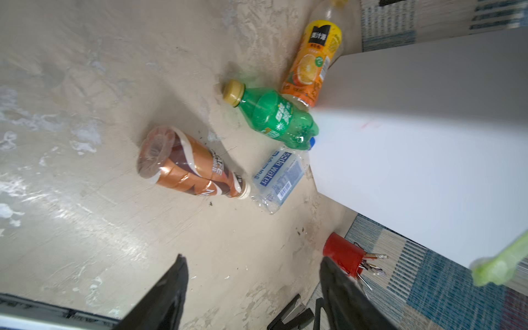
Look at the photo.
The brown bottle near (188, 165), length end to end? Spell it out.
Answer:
One hundred forty-three millimetres.
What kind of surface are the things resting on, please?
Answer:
A worn, light-coloured flat surface.
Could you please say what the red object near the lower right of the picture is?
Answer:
A red binder clip.
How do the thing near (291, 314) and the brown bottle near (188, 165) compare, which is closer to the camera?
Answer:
The brown bottle.
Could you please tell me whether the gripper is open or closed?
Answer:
The gripper is open.
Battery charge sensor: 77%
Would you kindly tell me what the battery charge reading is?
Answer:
The battery charge reading is 77%.
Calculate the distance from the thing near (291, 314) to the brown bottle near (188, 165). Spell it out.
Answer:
Six hundred twenty-nine millimetres.
